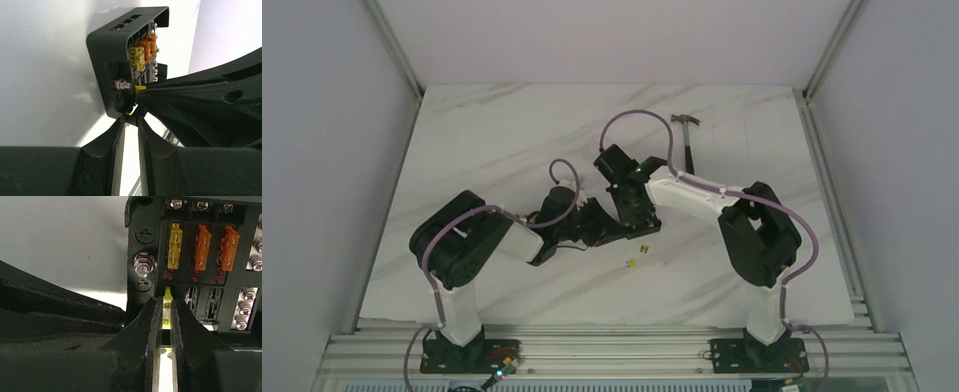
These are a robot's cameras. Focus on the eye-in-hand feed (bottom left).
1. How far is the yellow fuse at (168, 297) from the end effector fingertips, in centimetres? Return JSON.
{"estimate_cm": 0.6}
